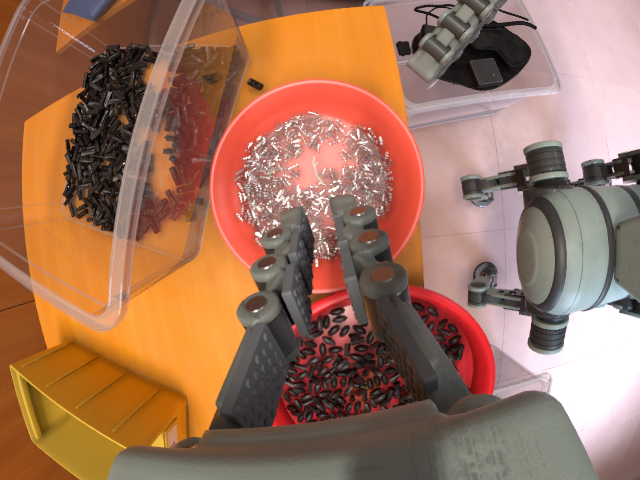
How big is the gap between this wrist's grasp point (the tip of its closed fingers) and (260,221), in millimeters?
172

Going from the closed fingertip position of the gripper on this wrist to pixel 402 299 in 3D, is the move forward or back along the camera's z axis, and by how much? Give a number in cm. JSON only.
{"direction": "back", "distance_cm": 6.1}

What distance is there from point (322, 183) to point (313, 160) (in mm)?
24

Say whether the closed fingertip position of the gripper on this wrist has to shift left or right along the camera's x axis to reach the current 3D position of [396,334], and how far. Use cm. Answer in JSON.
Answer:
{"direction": "right", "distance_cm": 1.7}

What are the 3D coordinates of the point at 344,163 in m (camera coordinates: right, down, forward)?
(0.024, -0.075, 0.296)

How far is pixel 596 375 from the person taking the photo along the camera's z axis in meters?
0.942

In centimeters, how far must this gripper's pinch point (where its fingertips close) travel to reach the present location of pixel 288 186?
16.5

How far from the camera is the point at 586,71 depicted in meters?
0.838

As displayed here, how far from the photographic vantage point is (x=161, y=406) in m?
0.306

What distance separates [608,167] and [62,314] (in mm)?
1222

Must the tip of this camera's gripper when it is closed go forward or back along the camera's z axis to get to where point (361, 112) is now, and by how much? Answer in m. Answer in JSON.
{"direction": "forward", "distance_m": 0.132}

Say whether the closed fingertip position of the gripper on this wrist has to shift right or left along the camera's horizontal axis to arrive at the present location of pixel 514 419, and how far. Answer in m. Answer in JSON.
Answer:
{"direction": "right", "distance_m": 0.026}

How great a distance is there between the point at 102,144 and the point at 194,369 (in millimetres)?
307

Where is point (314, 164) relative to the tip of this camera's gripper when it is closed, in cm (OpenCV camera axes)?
(-0.7, -7.1, 14.5)

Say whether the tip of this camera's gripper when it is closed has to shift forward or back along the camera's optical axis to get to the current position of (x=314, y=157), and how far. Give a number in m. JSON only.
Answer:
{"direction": "forward", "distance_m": 0.144}

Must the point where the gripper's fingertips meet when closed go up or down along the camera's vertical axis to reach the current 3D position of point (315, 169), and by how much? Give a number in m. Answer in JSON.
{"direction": "up", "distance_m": 0.066}

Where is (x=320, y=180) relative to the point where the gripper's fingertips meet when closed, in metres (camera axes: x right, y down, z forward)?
(-0.001, -0.055, 0.146)

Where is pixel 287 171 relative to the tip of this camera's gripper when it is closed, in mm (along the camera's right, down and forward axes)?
(-34, -66, 153)

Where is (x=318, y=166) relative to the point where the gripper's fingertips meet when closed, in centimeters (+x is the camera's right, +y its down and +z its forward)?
(-0.3, -7.0, 14.9)

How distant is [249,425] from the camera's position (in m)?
0.069
